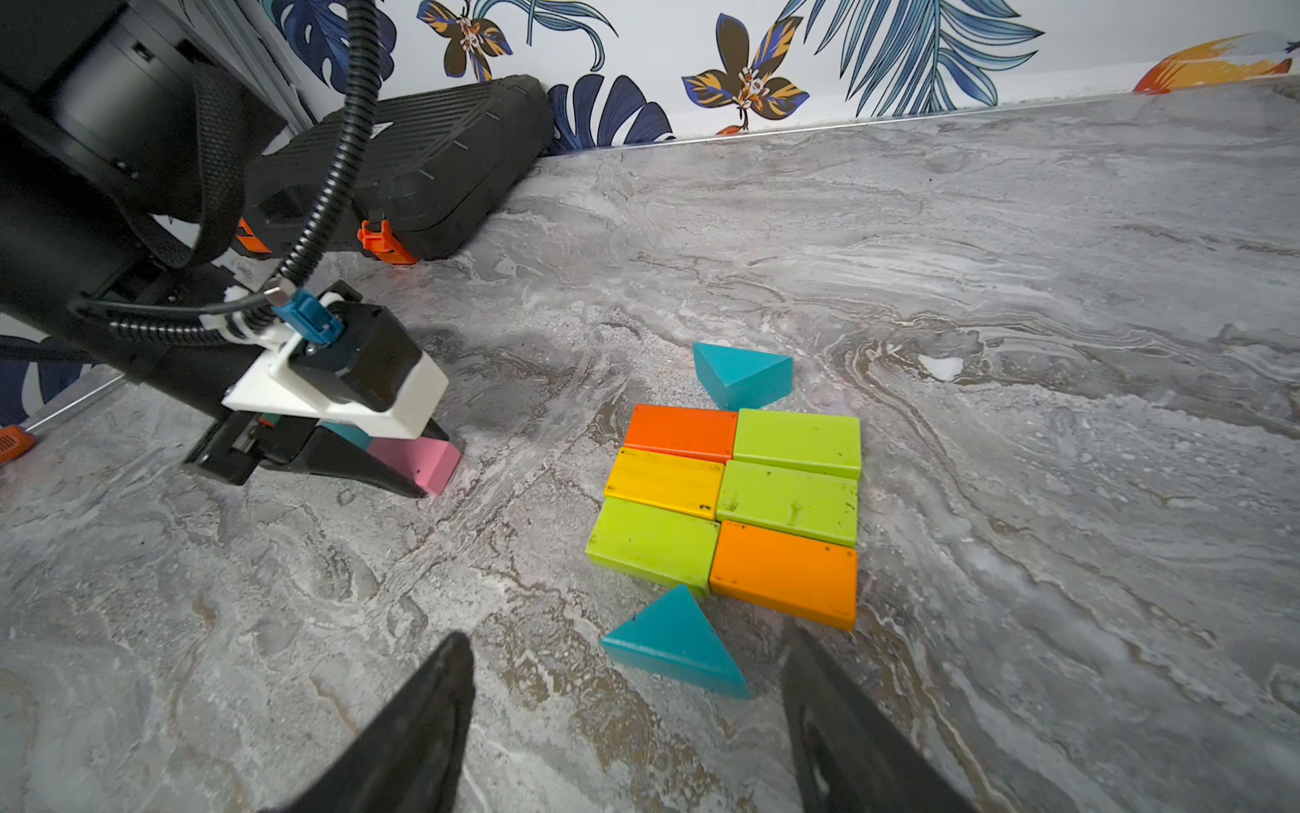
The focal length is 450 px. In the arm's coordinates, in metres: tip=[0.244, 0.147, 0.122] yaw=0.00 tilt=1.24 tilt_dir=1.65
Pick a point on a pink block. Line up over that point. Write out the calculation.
Pink block: at (423, 458)
Where the gripper would land: (694, 753)
Offset right in the image ≈ -0.154 m
Offset up in the image ≈ 0.140 m
Image right, in the arm's axes = (cos(yaw), sin(yaw)) = (cos(0.00), sin(0.00)) = (1.000, 0.000)
Image up, in the arm's axes = (-sin(yaw), cos(yaw)) = (0.000, 1.000)
Move = offset right × image right + offset up × image up = -0.154 × (1.000, 0.000) + 0.140 × (0.000, 1.000) = (-0.154, 0.140) m
New position = tip + move = (0.244, 0.147) + (-0.154, 0.140) = (0.090, 0.287) m
Distance to move = √((-0.154)² + 0.140²) = 0.208 m
Lined up already (within 0.02 m)? 0.208 ≥ 0.02, so no
